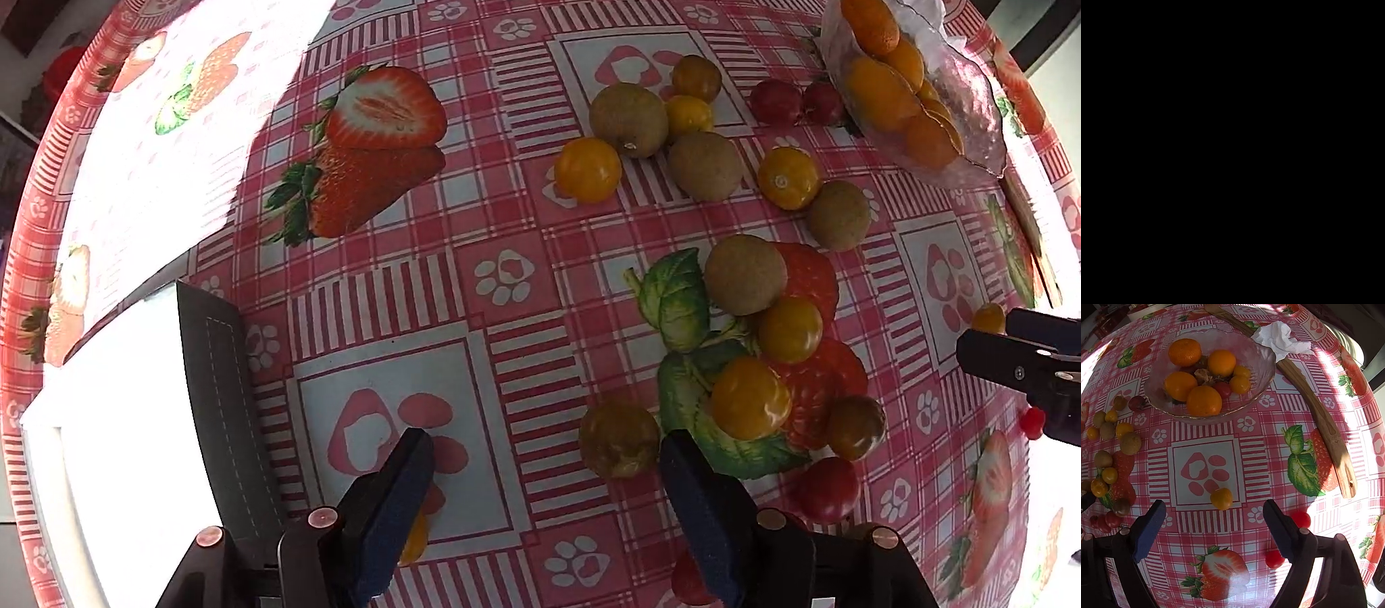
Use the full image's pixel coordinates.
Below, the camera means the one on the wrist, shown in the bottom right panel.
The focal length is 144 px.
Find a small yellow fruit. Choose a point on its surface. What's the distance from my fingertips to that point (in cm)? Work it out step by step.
Where the fingertips would meet: pixel (1215, 503), depth ≈ 12.9 cm
Small yellow fruit: pixel (1221, 498), depth ≈ 12.4 cm
Ahead = object depth - fingertip depth = 12.4 - 12.9 = -0.5 cm
Right of the fingertips ≈ 0.5 cm
Down from the fingertips ≈ -0.5 cm
Total distance = √(ahead² + right² + down²) = √((-0.5)² + 0.5² + (-0.5)²) = 0.9 cm
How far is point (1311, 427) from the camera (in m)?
0.135
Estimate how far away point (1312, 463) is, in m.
0.131
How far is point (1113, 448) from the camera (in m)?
0.161
